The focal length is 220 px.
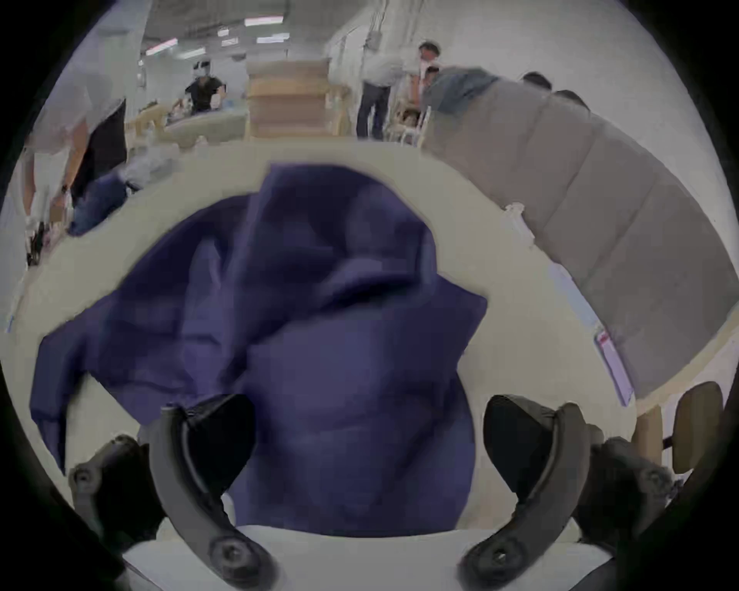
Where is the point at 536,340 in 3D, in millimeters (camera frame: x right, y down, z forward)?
(229, 61, 240)

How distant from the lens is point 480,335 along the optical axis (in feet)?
0.740

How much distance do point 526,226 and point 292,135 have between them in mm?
1111

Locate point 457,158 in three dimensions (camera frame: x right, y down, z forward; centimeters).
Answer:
(28.3, -44.5, 58.2)

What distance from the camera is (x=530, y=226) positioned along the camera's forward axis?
431mm

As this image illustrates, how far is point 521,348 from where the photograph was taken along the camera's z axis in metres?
0.226

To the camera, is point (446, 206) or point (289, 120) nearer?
point (446, 206)

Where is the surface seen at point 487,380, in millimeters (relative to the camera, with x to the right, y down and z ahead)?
(120, 86, 192)

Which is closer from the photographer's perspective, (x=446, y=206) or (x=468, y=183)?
(x=446, y=206)

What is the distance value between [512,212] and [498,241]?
0.136 metres

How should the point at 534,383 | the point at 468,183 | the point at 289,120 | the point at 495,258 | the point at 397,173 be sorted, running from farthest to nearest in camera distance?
the point at 289,120 > the point at 468,183 > the point at 397,173 > the point at 495,258 > the point at 534,383

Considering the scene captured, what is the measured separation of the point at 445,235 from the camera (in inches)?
13.28

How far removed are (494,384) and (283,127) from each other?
1.280 meters

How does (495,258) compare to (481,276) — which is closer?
(481,276)

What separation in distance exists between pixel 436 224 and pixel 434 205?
0.079 m

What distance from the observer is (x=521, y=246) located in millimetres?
401

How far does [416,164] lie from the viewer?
0.585 meters

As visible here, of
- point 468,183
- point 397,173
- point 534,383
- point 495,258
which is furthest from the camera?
point 468,183

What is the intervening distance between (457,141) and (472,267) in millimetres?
537

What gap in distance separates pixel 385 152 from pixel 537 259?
55.5 centimetres

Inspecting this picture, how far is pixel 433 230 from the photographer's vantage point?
0.337m

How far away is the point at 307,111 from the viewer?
2.596 ft

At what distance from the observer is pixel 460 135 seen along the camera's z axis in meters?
0.535
